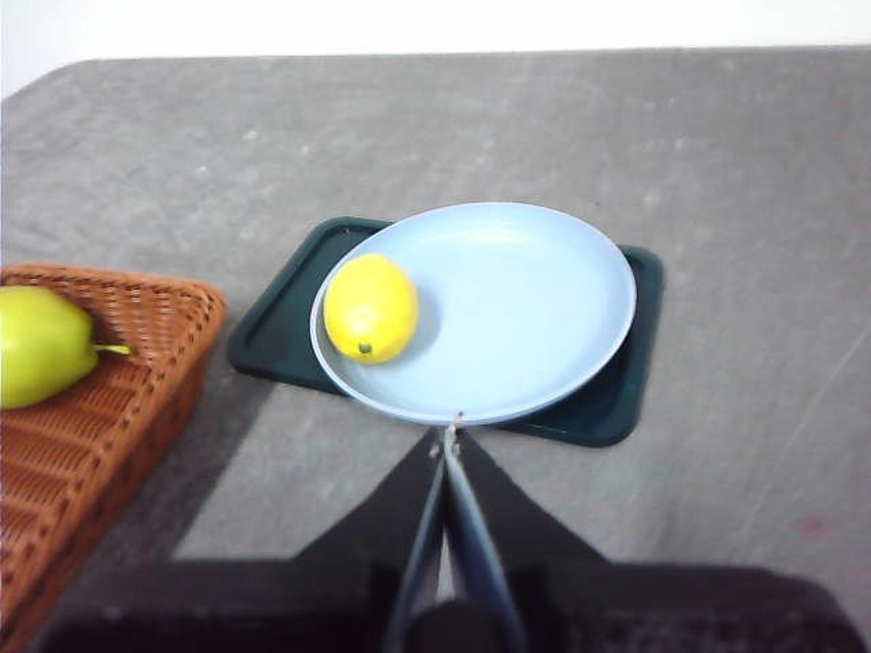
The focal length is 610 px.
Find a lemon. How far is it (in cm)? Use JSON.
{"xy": [370, 299], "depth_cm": 34.7}
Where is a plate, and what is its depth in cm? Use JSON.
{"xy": [527, 291], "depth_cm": 40.2}
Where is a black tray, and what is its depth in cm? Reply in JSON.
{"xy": [270, 347], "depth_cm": 41.0}
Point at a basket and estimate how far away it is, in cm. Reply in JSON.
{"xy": [56, 513], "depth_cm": 26.3}
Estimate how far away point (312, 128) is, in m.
0.648
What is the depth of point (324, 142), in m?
0.621
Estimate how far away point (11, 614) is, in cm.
24.0
